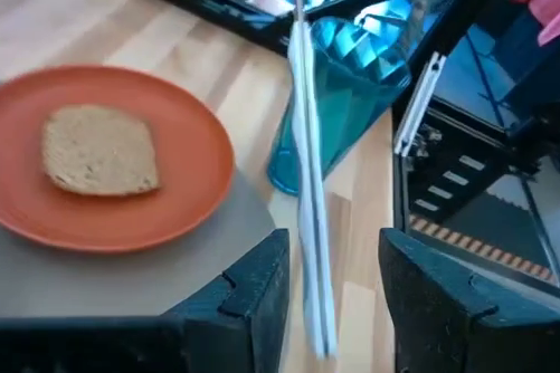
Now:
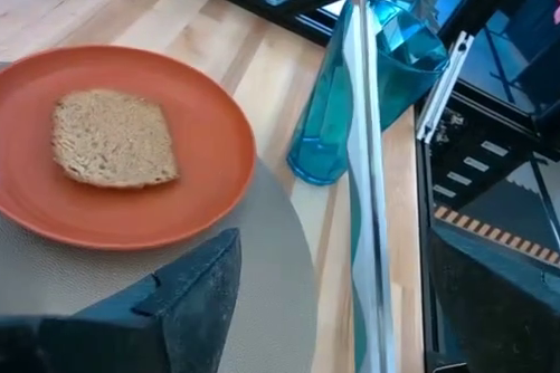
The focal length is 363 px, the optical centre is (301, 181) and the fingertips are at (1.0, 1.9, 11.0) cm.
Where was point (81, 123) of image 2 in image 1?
[69, 137]
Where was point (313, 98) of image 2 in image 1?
[287, 114]
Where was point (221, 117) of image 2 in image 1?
[202, 131]
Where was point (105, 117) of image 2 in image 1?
[93, 131]
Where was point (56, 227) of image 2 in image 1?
[45, 232]
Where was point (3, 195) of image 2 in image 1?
out of view
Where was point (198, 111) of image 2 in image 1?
[180, 125]
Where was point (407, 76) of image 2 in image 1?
[371, 91]
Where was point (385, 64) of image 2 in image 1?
[348, 79]
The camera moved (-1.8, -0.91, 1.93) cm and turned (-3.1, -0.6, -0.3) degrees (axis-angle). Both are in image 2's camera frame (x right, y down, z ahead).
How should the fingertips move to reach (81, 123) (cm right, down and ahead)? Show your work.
Match in image 1: (69, 137)
Lens distortion: small
With the camera's turn undone = (69, 137) rotated by (3.1, 0.6, 0.3) degrees = (73, 116)
Disparity in x = 73 - 81 = -8 px, too small to triangulate
Depth ≈ 27.6 cm
Right of the camera ≈ -17.0 cm
Down from the camera ≈ -4.5 cm
From the fingertips = (right, down, depth) - fingertips = (-17.0, -4.5, 27.6) - (1.0, 1.9, 11.0) = (-18.0, -6.4, 16.6) cm
Between the fingers? no
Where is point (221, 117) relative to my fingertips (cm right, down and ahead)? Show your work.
Match in image 1: (202, 131)
Lens distortion: small, but the shift is too small to rely on once the turn is undone
Depth ≈ 33.4 cm
Right of the camera = (x - centre x) · depth / focal length = (221 - 301) · 33.4 / 363 = -7.4 cm
Down from the camera = (y - centre y) · depth / focal length = (117 - 181) · 33.4 / 363 = -5.9 cm
From the fingertips = (right, down, depth) - fingertips = (-7.4, -5.9, 33.4) - (1.0, 1.9, 11.0) = (-8.4, -7.8, 22.4) cm
Between the fingers? no
